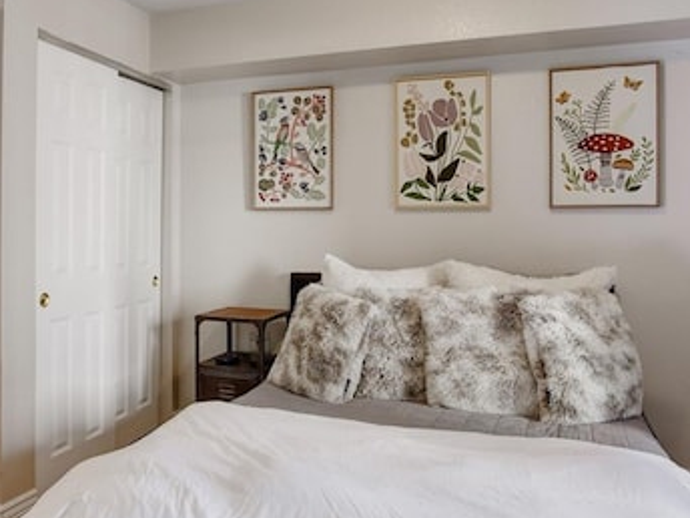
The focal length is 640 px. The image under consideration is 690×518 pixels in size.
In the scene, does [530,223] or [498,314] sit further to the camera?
[530,223]

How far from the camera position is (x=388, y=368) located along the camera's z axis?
8.48 ft

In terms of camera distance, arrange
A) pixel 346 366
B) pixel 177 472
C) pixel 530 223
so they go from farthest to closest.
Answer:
1. pixel 530 223
2. pixel 346 366
3. pixel 177 472

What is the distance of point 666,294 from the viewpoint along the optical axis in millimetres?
3115

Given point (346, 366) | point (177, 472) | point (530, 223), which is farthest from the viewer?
point (530, 223)

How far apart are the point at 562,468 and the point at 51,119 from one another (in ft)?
7.61

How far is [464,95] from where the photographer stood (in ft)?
10.5

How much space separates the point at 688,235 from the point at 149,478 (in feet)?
8.49

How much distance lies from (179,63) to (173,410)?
1974 millimetres

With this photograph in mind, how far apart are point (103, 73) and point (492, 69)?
1.91 meters

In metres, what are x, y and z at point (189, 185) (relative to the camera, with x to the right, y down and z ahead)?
(-0.91, -0.43, 3.61)

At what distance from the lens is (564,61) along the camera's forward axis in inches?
123

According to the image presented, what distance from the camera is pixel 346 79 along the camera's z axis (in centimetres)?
337

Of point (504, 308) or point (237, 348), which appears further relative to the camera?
point (237, 348)

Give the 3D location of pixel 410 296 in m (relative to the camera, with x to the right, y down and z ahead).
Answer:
(0.26, 0.15, 2.75)

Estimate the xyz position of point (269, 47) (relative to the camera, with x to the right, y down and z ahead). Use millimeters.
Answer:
(-382, -1061, 3114)

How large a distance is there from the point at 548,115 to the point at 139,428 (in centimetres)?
264

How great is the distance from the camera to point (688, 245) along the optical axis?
3072mm

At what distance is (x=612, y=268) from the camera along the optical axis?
2883 mm

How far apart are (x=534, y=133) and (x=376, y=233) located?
89 cm

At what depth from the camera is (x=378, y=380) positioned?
2573 mm

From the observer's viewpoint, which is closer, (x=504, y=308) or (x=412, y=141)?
(x=504, y=308)

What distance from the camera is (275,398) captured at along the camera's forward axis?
2.48 meters
